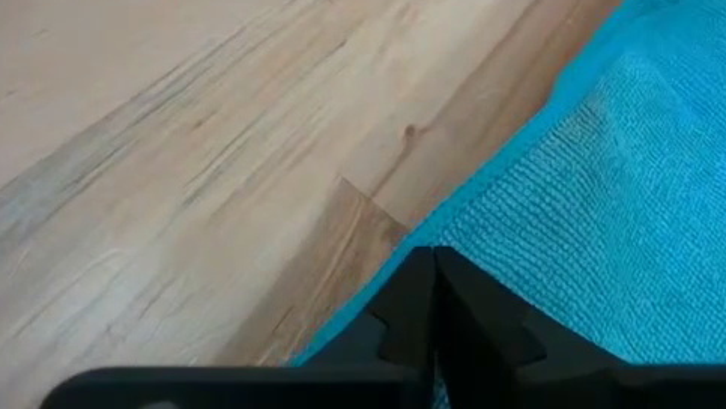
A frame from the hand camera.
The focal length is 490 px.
What's the depth to the surface at (358, 104)?
Answer:
113 mm
dist the surface at (121, 331) to the surface at (390, 131)?
Answer:
67 mm
the depth at the surface at (121, 331)?
Answer:
85 mm
Roughly how far is the surface at (722, 266) from the surface at (8, 280) in the actual scene?
Answer:
160 mm
In the actual world, the surface at (125, 21) is how far from the surface at (134, 305)?
Answer:
61 mm
Depth reading at the surface at (125, 21)?
Answer:
105 mm
What's the camera's distance to the surface at (8, 280)?
Answer:
85 mm
The surface at (390, 131) is how far from the camera?
Answer:
113 mm
